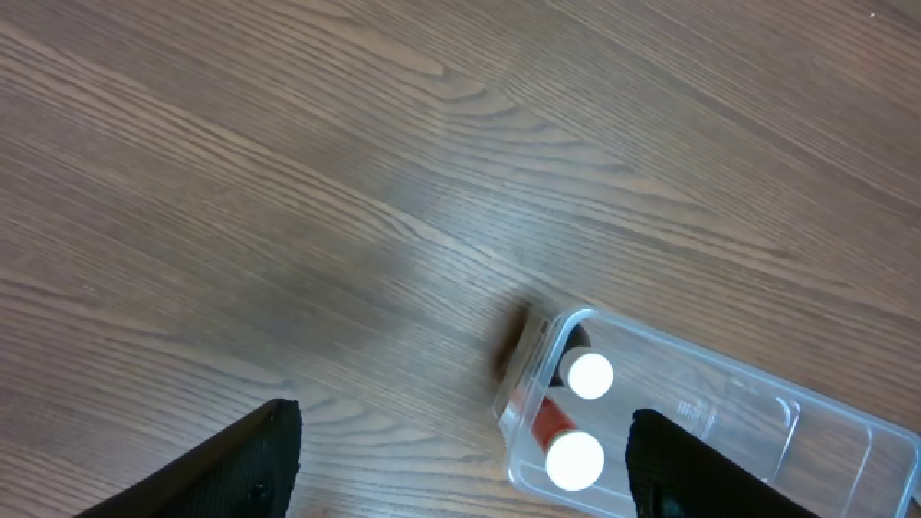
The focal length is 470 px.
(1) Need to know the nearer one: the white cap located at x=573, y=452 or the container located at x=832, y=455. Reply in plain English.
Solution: The white cap, it seems.
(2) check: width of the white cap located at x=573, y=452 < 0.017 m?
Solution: No
